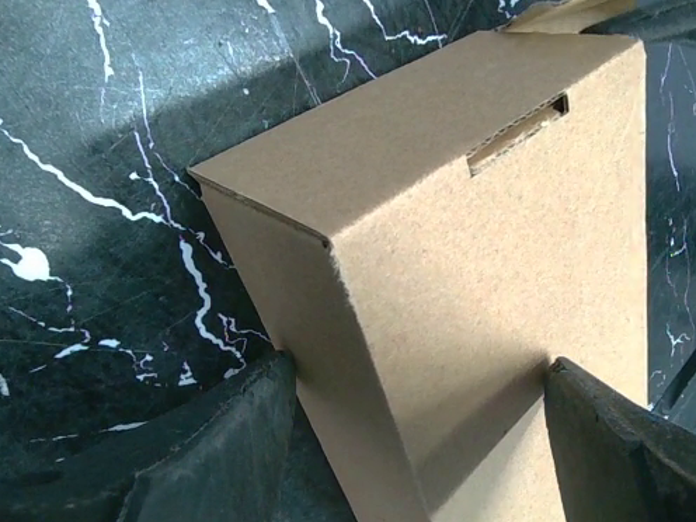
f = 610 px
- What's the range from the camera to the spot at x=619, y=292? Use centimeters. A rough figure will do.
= 15
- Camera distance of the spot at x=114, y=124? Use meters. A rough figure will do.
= 0.12
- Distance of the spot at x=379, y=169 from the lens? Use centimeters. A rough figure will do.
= 11
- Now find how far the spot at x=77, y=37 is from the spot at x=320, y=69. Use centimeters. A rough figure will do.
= 5
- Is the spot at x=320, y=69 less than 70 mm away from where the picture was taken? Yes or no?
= No
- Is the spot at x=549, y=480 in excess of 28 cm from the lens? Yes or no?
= No
